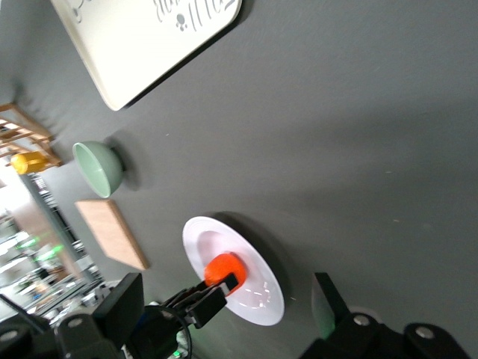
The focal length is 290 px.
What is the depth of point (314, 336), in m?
0.47
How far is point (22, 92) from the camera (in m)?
0.86
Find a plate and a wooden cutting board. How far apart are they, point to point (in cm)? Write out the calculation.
Plate: at (258, 302), depth ≈ 49.4 cm
Wooden cutting board: at (101, 215), depth ≈ 86.5 cm
Gap in the image plane ≈ 46.0 cm
Depth gap = 86.5 − 49.4 = 37.1 cm
Straight-line distance = √(gap in the image plane² + depth gap²) = √(46.0² + 37.1²) = 59.1 cm
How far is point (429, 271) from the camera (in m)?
0.29
